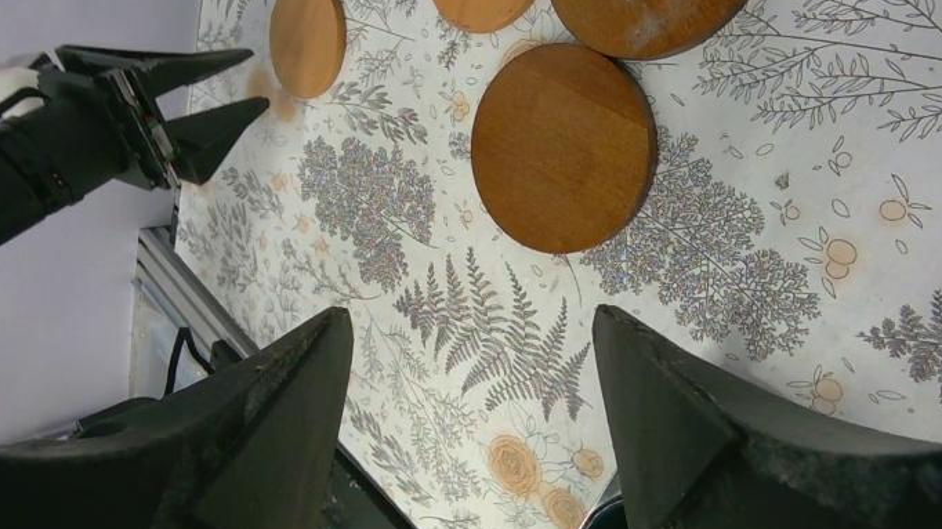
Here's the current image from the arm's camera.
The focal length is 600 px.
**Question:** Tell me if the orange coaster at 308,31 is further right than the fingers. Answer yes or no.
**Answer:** No.

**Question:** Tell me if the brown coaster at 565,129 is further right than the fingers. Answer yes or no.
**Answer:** Yes.

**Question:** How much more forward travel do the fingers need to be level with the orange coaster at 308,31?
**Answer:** 0.327 m or so.

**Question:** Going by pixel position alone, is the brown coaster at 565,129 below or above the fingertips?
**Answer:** In the 2D image, the brown coaster at 565,129 is above the fingertips.

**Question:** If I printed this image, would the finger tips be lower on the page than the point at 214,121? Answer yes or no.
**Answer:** Yes.

